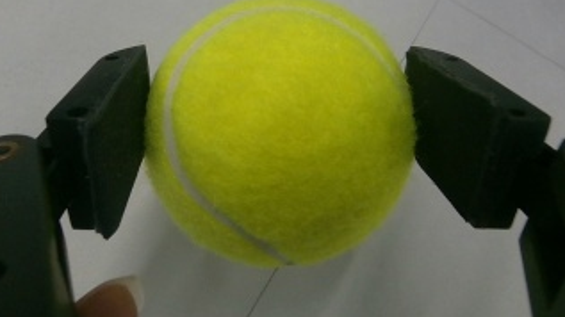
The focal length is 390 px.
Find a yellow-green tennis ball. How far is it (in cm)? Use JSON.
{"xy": [280, 120], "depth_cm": 8.4}
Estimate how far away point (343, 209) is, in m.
0.088
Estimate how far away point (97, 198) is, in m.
0.078
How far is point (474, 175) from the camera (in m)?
0.081
